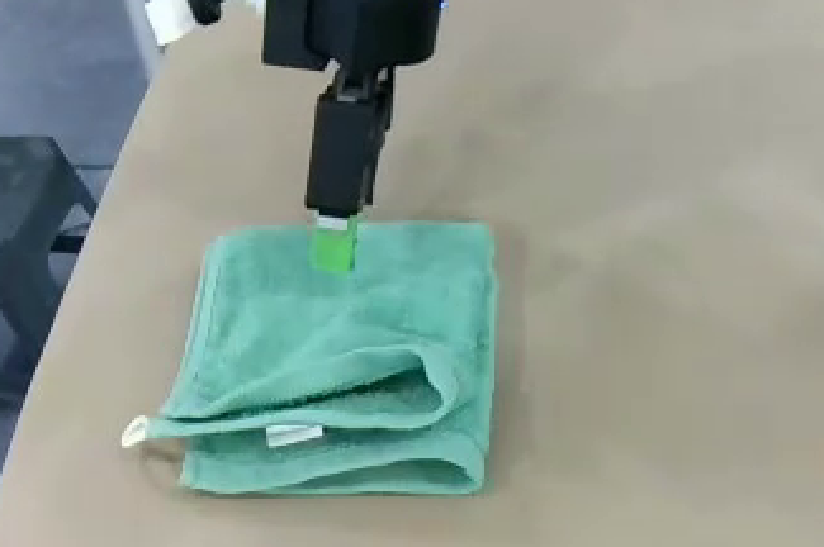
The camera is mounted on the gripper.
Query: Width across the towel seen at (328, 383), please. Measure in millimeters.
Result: around 179 mm
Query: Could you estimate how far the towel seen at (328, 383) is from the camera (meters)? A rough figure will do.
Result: around 0.50 m
